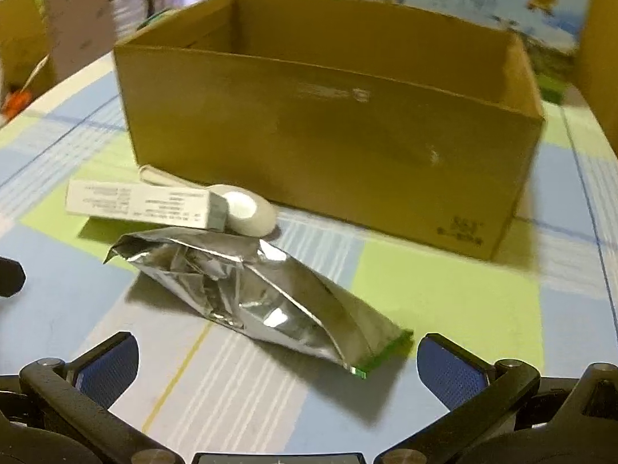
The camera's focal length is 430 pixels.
### What is the distance between the camera and the silver foil pouch at (242, 283), in centimetres?
23.9 centimetres

### how far the silver foil pouch at (242, 283) from the cardboard box at (398, 120)
Use centimetres.
14.4 centimetres

### The silver foil pouch at (242, 283) length, in centimetres?
17.5 centimetres

